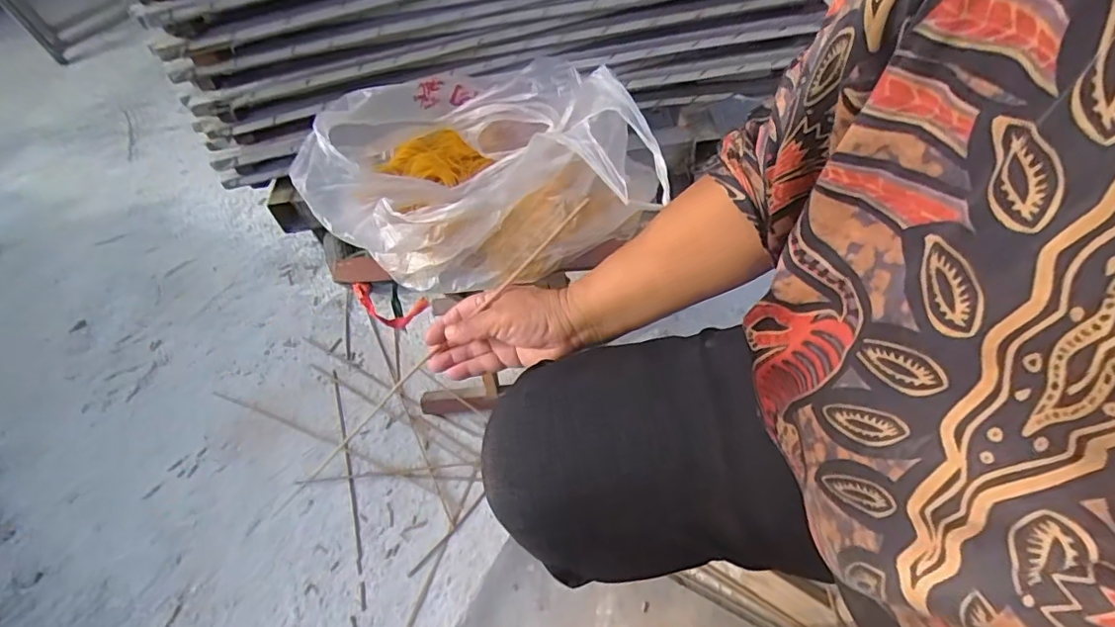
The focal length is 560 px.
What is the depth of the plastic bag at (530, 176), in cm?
56.9
